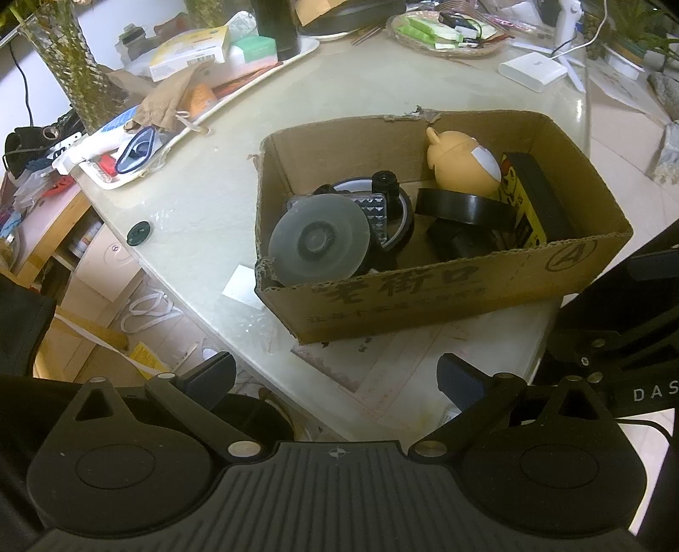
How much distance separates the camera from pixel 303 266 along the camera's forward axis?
162 millimetres

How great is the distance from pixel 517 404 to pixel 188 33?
613 millimetres

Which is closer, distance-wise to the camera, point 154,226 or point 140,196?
point 154,226

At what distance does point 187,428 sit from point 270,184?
165 millimetres

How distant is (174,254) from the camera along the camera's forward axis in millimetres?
264

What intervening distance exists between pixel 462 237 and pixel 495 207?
3.0cm

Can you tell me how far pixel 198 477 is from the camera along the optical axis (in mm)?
48

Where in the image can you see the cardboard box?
[425,297]

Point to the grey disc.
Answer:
(319,240)

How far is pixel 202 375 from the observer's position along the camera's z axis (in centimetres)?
10.6

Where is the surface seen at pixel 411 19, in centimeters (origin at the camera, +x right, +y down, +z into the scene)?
(13.1, -46.0, 39.5)

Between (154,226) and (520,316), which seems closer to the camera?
(520,316)

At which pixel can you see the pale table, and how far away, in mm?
[204, 204], 289 mm

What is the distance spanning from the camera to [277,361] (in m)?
0.207

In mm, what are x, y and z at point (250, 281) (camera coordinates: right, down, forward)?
(-67, -1, 239)

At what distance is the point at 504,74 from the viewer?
0.365 meters

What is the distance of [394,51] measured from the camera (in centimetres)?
42.2

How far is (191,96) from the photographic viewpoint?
0.317m

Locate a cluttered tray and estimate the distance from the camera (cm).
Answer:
(238, 81), 39.4 cm

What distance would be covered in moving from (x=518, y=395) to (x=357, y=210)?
0.120 metres

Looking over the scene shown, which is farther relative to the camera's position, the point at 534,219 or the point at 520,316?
the point at 520,316
